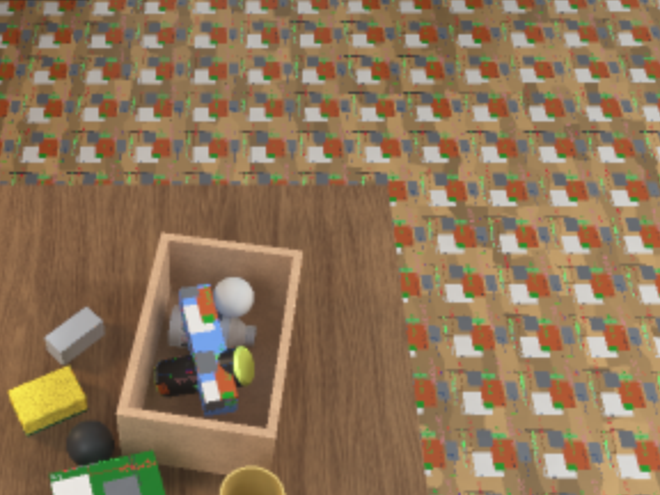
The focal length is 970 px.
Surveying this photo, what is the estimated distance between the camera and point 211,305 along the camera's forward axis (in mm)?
1318

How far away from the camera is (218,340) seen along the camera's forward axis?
1.286 meters

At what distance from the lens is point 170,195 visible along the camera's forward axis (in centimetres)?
157.5

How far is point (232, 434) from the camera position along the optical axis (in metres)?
1.183

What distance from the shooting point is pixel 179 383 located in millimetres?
1286

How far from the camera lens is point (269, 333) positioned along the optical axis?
4.660 feet

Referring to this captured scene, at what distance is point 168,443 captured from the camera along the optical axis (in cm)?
121.9
